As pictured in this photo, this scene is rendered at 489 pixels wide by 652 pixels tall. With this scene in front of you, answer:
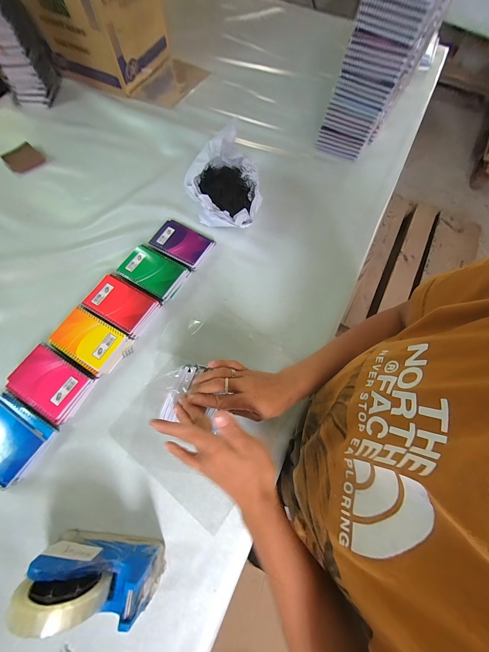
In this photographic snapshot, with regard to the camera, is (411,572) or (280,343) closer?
(411,572)

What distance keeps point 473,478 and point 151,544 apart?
1.435ft

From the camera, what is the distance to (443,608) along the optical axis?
130 mm

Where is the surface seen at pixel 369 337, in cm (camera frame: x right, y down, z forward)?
(18.3, 1.7, 34.2)

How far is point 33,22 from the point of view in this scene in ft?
2.271

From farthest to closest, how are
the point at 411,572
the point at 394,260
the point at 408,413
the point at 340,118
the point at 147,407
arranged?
the point at 394,260 → the point at 340,118 → the point at 147,407 → the point at 408,413 → the point at 411,572

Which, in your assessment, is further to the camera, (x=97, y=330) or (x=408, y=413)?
(x=97, y=330)

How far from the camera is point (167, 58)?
0.841 m

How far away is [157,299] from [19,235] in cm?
42.2

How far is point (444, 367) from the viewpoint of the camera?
0.191 meters

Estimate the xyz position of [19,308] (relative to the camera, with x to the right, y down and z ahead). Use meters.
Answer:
(-0.478, -0.038, 0.498)

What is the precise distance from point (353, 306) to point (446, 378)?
111.7 cm

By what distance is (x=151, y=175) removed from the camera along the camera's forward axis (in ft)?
2.136

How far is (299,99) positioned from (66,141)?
31.05 inches

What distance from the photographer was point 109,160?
0.683 metres

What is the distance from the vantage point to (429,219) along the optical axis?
4.628ft

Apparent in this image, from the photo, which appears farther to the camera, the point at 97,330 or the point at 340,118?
the point at 340,118

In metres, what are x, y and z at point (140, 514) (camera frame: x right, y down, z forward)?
(-0.169, 0.305, 0.379)

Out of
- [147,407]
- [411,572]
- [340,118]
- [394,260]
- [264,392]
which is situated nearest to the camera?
[411,572]

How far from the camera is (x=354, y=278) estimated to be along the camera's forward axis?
0.531m

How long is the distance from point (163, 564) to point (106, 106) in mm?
1194

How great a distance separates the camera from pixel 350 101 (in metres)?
0.574

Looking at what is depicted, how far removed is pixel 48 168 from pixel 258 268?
68.8cm
